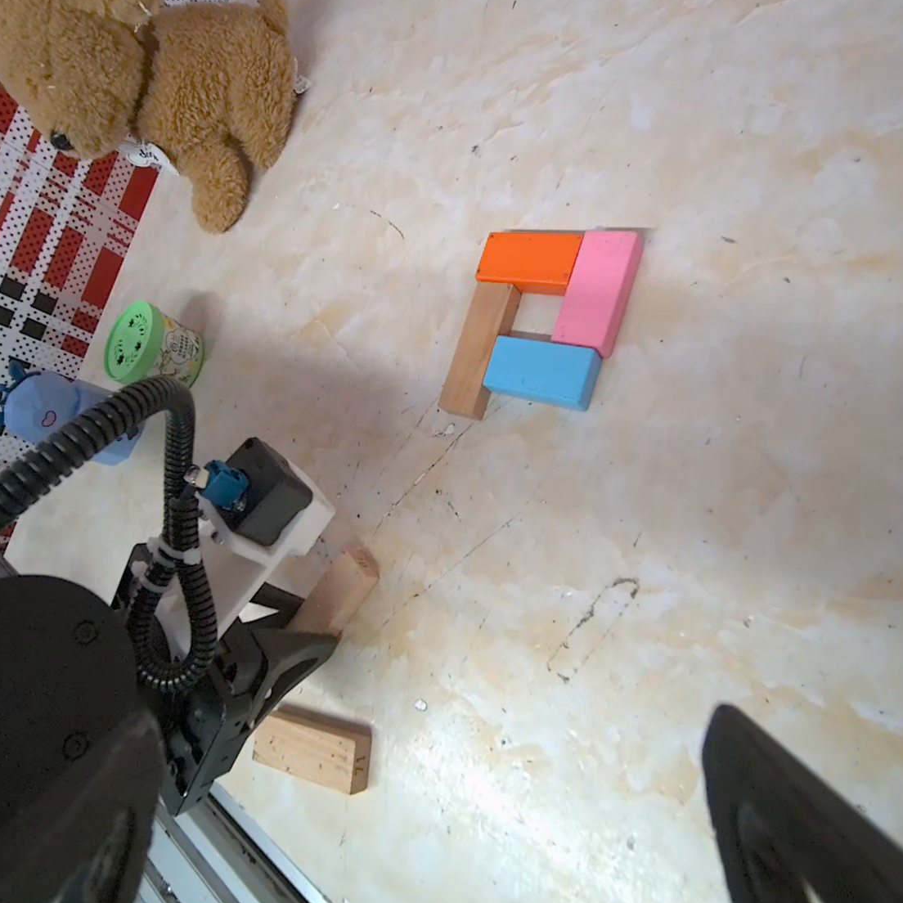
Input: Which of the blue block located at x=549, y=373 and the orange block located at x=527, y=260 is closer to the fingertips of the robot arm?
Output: the blue block
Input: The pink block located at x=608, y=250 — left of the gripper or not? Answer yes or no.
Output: no
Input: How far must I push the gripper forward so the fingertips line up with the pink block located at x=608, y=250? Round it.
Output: 0.24 m
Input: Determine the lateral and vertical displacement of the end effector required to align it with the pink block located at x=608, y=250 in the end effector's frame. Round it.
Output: right by 0.10 m, up by 0.04 m
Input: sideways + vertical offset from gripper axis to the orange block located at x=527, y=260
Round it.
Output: right by 0.06 m, up by 0.03 m
